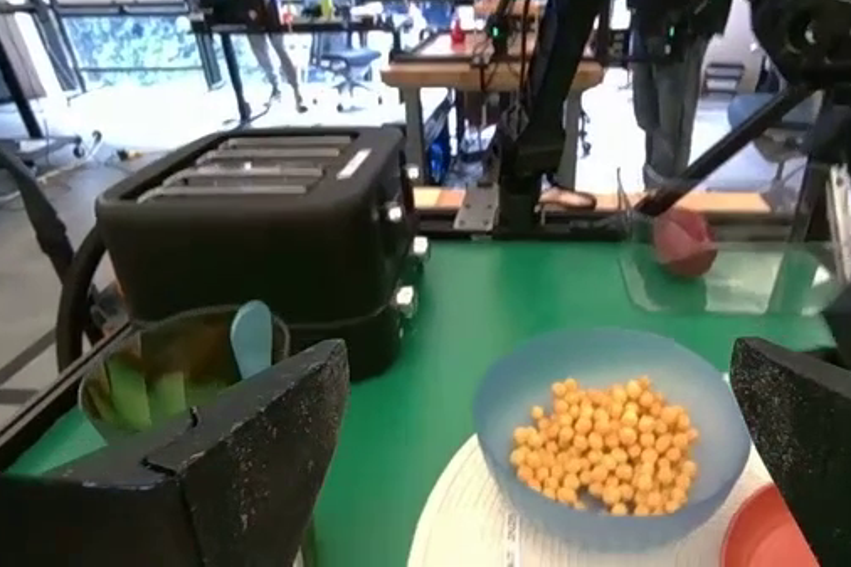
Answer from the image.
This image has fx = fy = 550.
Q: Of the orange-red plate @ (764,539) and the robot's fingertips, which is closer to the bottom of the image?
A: The orange-red plate @ (764,539).
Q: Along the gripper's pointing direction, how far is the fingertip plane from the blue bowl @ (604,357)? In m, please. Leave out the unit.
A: 0.283
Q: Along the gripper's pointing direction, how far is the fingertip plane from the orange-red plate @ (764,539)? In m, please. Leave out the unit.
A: 0.150
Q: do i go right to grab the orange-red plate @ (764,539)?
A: Yes.
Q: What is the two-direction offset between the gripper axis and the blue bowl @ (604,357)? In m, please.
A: right: 0.078, down: 0.156
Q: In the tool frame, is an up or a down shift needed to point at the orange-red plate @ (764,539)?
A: down
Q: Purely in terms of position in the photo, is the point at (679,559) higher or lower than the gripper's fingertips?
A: Lower.
